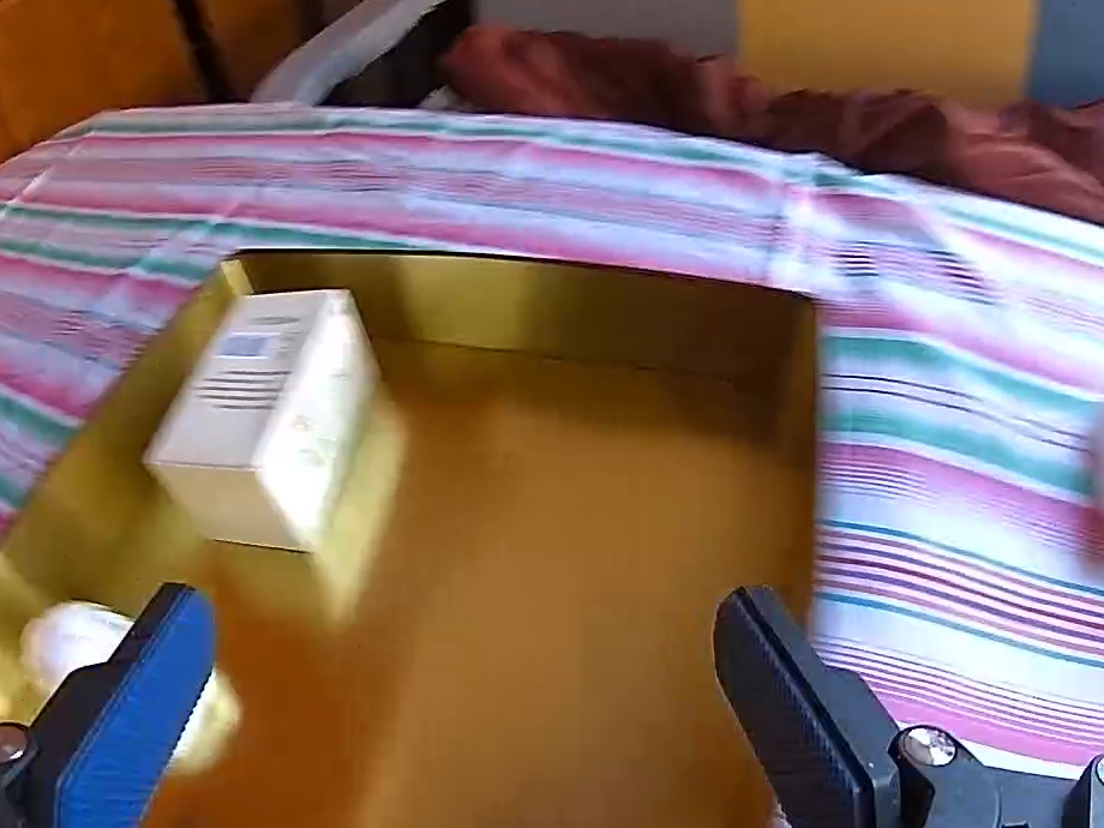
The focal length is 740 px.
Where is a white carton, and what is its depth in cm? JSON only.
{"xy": [256, 439], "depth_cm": 25.0}
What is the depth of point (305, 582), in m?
0.266
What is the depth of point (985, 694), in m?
0.181
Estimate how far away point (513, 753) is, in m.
0.209
